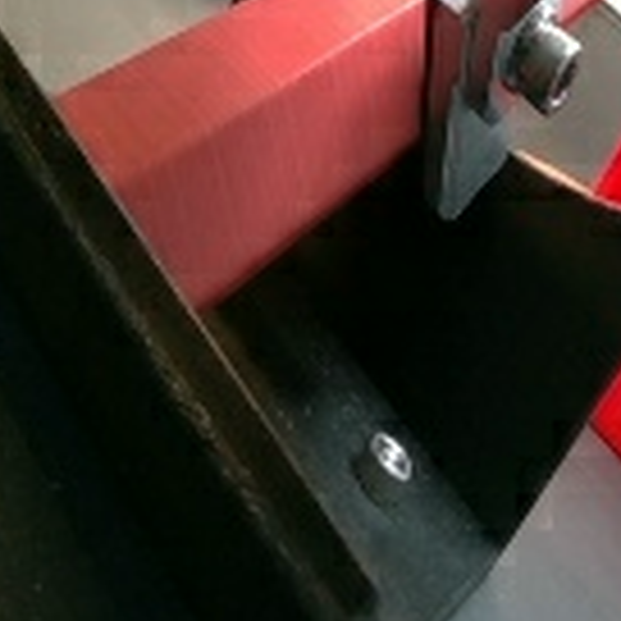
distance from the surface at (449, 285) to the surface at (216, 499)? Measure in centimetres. 9.5
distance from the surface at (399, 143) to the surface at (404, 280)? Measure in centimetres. 3.7
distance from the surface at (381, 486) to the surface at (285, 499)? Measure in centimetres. 7.1
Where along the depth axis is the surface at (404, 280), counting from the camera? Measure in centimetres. 16.1
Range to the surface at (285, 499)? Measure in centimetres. 6.6
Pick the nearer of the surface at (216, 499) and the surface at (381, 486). surface at (216, 499)
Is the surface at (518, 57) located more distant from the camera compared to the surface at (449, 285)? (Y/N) N.
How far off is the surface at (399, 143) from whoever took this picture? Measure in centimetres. 12.9
